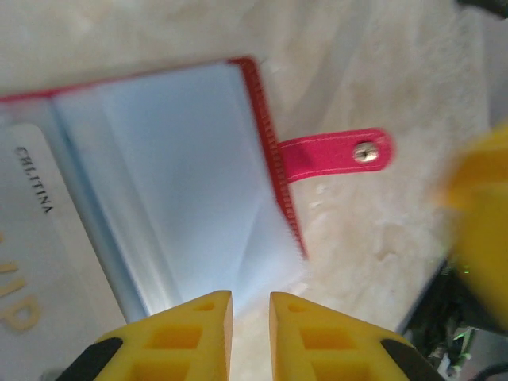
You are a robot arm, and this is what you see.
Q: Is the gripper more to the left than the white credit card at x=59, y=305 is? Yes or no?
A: No
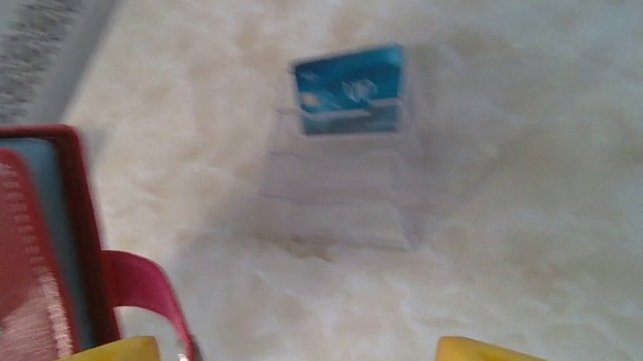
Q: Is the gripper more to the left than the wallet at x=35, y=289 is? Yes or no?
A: No
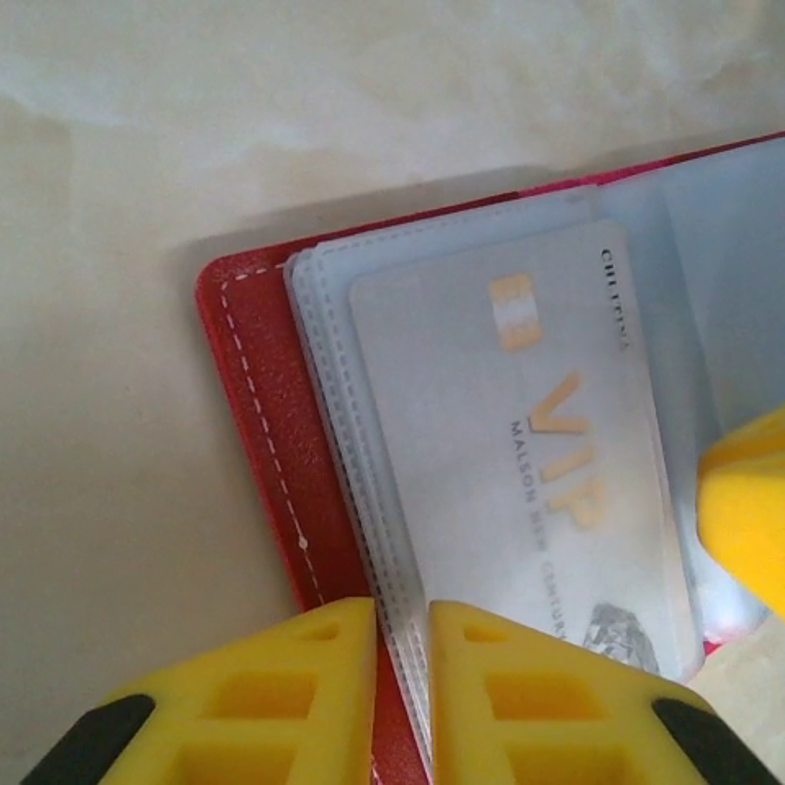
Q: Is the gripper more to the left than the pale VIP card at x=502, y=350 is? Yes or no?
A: Yes
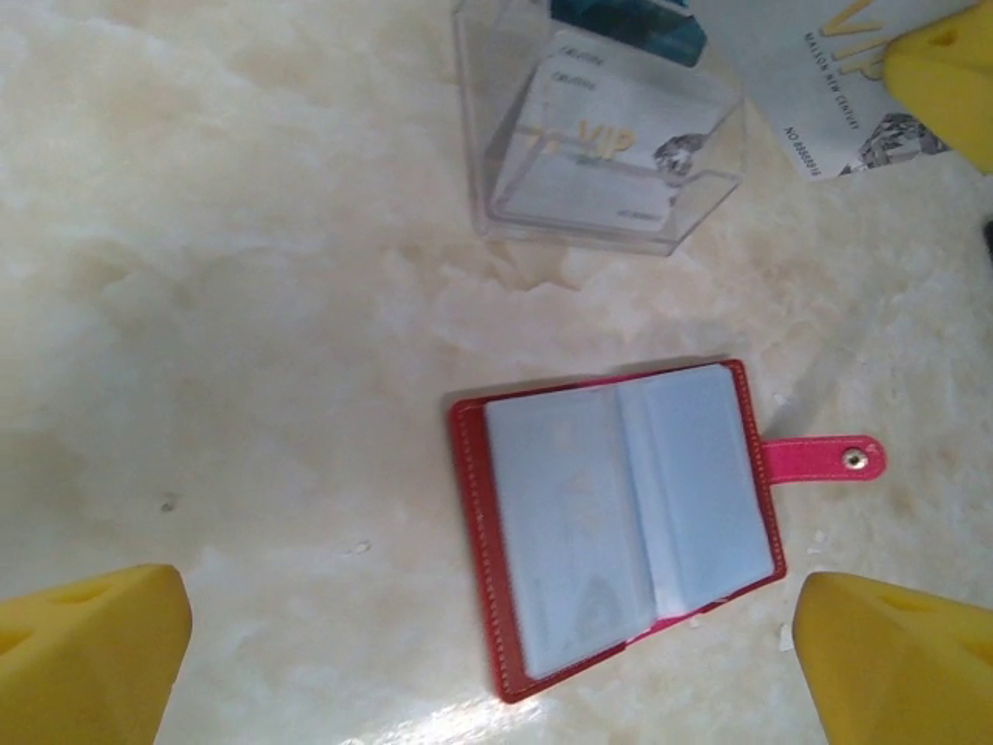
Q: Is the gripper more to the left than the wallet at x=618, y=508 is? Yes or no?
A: Yes
